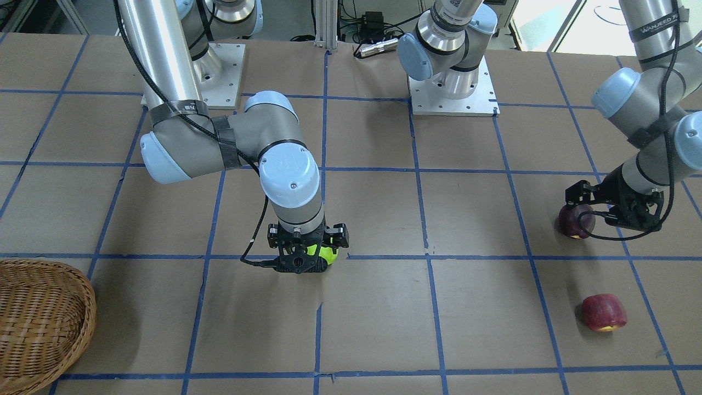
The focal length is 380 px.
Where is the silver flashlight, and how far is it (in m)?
(378, 47), 1.172 m
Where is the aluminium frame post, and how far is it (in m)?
(326, 11), 1.086 m
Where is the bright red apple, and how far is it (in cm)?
(604, 312), 75.5 cm
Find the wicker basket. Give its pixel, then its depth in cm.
(49, 311), 75.2 cm
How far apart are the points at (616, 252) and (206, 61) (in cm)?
113.4
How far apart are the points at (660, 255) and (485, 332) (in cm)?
48.1
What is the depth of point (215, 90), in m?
1.07
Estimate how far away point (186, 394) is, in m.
0.71
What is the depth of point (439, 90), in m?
1.09
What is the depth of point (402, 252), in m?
0.87
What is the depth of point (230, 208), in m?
0.91
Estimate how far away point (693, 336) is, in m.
0.80
